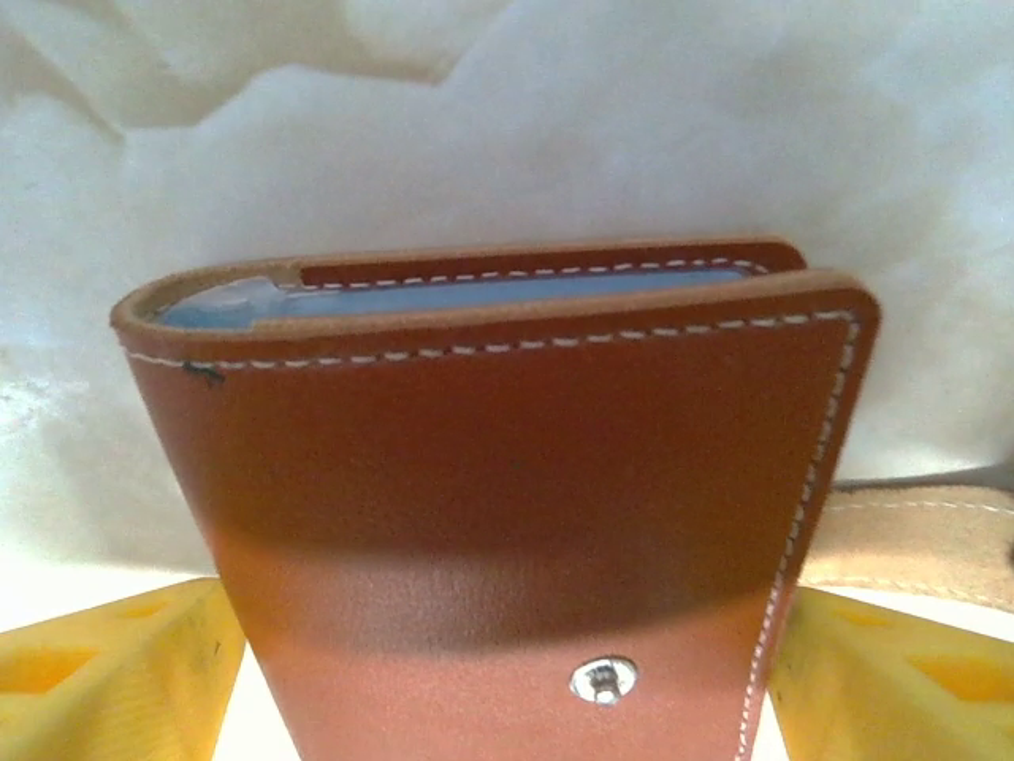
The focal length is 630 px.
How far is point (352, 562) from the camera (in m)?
0.067
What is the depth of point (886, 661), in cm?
6.7
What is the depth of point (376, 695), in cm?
8.1
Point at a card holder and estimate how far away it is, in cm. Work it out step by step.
Pixel: (504, 490)
Edges: (189, 500), (821, 500)
Apparent size = 821 - 189 = 632 px
Physical size ≈ 6.9 cm
Depth = focal length × physical size / apparent size = 630 × 6.9 / 632 = 6.9 cm
